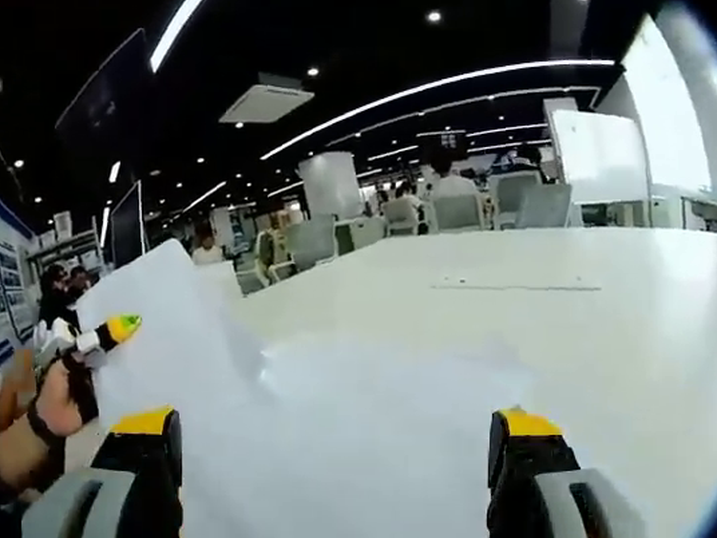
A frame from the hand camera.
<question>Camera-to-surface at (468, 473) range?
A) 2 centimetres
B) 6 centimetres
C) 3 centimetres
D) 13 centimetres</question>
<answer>D</answer>
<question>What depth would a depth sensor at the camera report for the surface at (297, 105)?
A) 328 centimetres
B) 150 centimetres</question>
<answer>A</answer>
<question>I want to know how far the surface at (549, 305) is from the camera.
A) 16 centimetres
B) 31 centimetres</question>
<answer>B</answer>
